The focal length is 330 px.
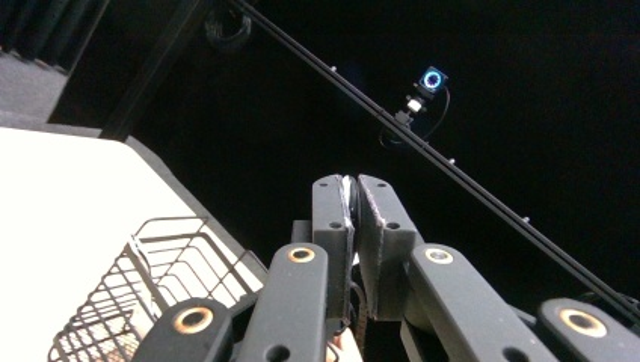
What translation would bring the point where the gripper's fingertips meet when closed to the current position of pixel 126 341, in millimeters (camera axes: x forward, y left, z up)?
(187, 189, -141)

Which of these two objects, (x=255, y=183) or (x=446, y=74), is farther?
(x=255, y=183)

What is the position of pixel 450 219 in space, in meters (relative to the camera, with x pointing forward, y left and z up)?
(1.134, -0.452, -0.132)

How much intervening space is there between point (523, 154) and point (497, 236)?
282mm

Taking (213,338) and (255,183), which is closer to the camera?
(213,338)

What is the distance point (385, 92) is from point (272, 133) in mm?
487

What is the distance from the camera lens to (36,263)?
1.005 ft

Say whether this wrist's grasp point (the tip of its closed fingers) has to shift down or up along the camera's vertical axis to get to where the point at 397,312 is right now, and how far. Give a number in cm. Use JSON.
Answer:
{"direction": "down", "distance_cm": 2.6}

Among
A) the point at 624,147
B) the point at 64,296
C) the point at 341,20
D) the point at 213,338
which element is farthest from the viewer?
the point at 341,20

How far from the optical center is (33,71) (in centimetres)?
192.6

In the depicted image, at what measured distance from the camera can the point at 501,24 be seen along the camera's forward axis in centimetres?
109.0

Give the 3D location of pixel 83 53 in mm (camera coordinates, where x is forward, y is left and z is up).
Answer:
(1236, 899, 487)

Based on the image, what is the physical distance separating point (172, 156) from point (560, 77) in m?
1.561

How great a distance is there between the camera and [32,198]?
362mm

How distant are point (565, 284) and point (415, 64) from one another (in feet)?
2.863

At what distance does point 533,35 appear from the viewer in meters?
1.061

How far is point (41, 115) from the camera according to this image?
162.2cm

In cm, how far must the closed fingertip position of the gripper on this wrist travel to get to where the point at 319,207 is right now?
2.6

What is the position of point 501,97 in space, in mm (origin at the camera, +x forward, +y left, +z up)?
(1091, -609, 282)

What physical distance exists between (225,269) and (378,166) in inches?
32.97

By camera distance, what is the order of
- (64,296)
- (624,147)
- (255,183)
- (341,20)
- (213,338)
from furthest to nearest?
1. (255,183)
2. (341,20)
3. (624,147)
4. (64,296)
5. (213,338)

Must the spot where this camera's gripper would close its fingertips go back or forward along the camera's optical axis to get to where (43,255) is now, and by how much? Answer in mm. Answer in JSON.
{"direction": "forward", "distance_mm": 202}

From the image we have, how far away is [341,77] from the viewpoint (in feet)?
3.868

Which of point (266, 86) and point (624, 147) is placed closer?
point (624, 147)

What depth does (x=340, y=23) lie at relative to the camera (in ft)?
4.162

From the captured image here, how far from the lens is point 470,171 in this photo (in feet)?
3.681

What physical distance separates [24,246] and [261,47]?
1.253m
